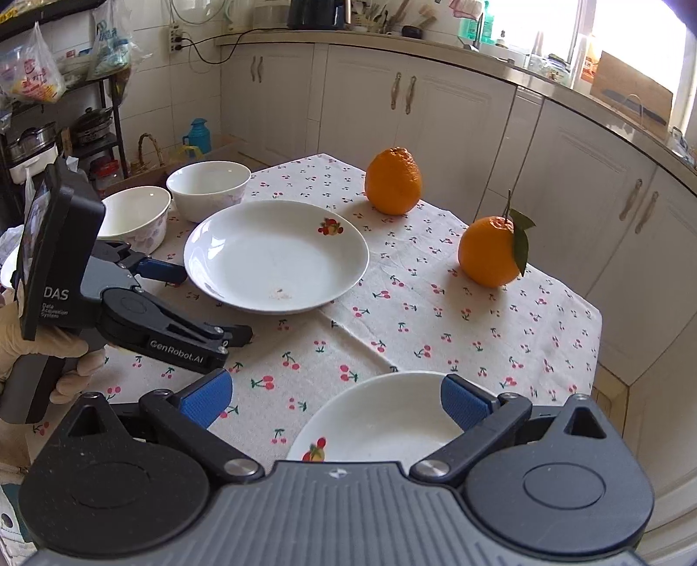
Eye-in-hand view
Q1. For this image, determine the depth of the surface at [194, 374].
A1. Roughly 9.3 inches from the viewpoint.

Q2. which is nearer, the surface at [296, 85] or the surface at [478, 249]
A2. The closer one is the surface at [478, 249].

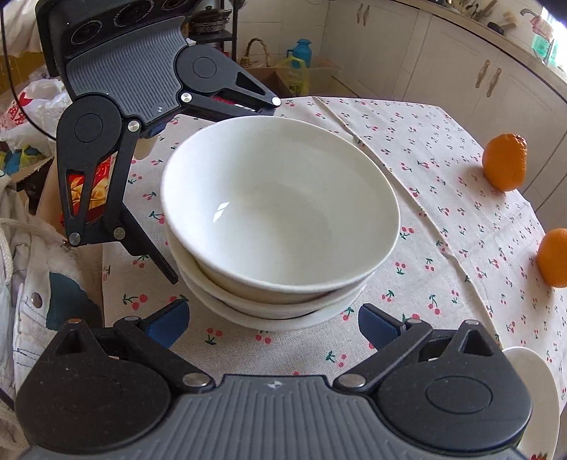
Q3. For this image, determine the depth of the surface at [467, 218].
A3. Roughly 9.8 inches from the viewpoint.

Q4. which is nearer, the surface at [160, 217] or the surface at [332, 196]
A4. The closer one is the surface at [332, 196].

